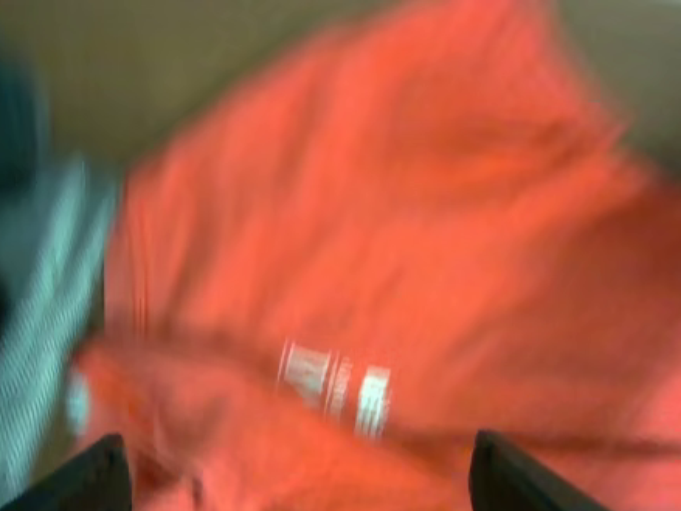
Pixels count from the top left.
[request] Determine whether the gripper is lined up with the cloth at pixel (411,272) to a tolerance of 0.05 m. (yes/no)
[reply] No
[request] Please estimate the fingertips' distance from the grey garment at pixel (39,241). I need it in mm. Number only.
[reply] 187
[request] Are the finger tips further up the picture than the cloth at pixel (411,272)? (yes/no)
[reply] No
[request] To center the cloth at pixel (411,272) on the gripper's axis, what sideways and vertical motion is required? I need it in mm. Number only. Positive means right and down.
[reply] [68, 64]
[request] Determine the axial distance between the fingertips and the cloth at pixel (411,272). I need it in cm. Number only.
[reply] 21.9
